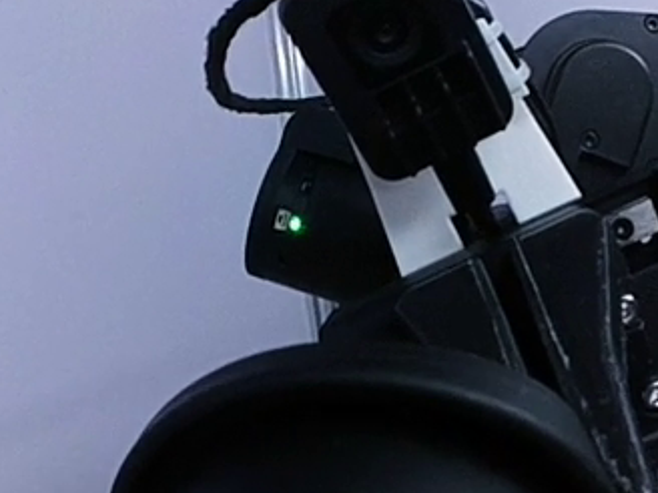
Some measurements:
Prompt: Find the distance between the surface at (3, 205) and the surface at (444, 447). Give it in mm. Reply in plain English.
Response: That's roughly 589 millimetres.

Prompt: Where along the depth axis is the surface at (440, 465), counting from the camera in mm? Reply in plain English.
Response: About 79 millimetres from the camera.

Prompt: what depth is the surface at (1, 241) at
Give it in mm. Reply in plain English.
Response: Roughly 580 millimetres.

